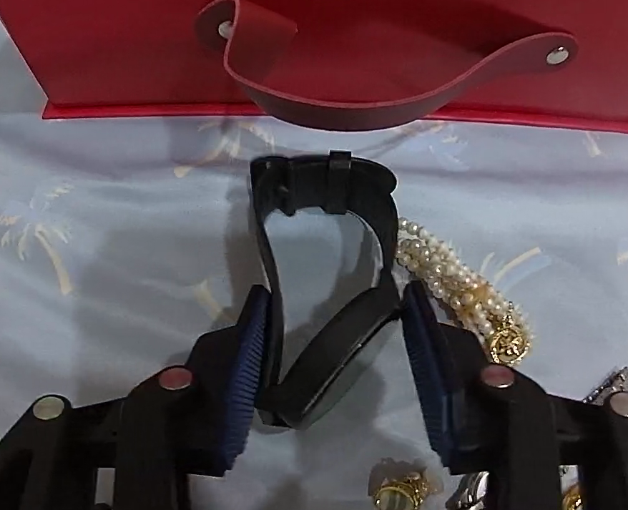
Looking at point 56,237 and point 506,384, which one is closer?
point 506,384

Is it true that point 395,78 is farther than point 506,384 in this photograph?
Yes

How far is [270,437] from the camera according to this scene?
0.416ft

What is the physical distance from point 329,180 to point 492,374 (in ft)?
0.29

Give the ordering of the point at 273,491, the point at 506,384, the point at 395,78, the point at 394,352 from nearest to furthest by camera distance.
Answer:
the point at 506,384 → the point at 273,491 → the point at 394,352 → the point at 395,78

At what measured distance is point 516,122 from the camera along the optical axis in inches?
7.32

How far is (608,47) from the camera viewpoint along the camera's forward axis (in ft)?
0.45

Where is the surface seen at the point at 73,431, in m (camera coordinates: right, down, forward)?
(-0.045, 0.036, 0.071)

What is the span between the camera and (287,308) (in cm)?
14.5

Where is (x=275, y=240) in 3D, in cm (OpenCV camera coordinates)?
(-1.4, -0.5, 15.5)

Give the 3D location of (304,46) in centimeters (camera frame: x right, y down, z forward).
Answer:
(-0.4, -7.4, 14.4)

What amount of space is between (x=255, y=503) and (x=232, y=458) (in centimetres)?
5.9

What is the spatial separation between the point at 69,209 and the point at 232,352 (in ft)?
0.35

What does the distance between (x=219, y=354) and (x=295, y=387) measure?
24 mm

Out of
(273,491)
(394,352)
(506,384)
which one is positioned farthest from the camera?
(394,352)

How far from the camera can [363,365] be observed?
0.14 meters

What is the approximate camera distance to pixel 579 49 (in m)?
0.14

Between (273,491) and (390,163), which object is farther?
(390,163)

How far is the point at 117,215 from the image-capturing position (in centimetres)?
15.4

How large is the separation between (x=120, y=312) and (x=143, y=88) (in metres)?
0.09

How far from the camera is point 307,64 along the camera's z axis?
0.15 meters

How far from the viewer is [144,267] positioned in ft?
0.48

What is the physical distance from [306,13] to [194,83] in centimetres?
5.8
